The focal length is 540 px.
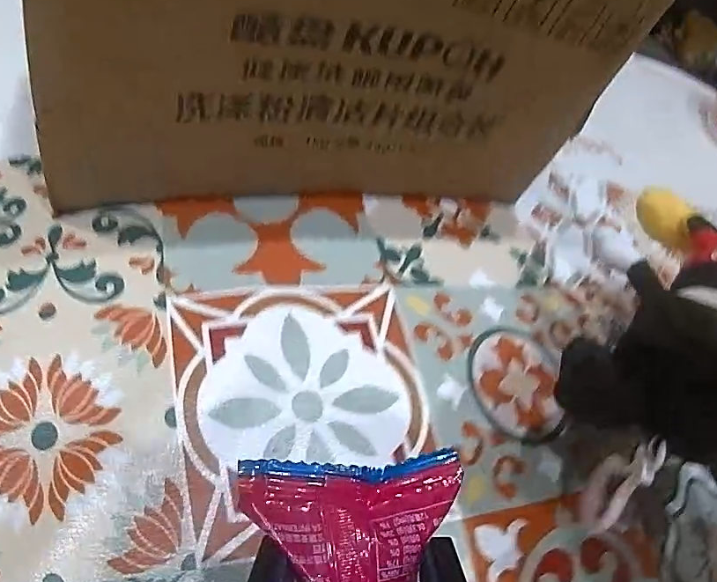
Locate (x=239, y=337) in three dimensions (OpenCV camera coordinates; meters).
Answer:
(-0.044, 0.016, 0.197)

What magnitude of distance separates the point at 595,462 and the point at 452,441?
0.238ft

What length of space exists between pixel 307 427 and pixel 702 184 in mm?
476

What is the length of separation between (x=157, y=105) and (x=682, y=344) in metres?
0.185

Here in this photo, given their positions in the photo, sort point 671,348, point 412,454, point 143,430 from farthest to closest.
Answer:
point 412,454, point 143,430, point 671,348

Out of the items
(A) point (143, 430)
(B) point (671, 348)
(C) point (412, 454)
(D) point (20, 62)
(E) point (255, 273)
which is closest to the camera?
(B) point (671, 348)

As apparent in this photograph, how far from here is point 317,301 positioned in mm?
218

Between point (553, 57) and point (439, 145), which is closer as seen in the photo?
point (553, 57)

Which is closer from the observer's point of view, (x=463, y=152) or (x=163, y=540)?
(x=163, y=540)

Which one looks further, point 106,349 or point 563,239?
point 563,239

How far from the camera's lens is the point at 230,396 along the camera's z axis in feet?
0.598

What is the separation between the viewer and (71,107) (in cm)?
16.3

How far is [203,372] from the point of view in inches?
7.27

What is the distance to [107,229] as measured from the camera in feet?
0.685

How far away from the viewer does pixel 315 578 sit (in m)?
0.103

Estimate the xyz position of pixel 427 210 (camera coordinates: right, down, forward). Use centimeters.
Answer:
(3.4, -4.1, 27.2)

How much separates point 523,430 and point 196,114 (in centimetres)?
17.8

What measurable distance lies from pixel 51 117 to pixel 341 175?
0.124 m

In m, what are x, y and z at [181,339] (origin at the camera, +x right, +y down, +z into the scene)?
(-0.064, 0.016, 0.190)

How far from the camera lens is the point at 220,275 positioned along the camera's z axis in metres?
0.211

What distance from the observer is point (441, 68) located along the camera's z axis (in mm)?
195

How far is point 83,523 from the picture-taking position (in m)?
0.141

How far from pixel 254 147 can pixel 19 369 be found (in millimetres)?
122
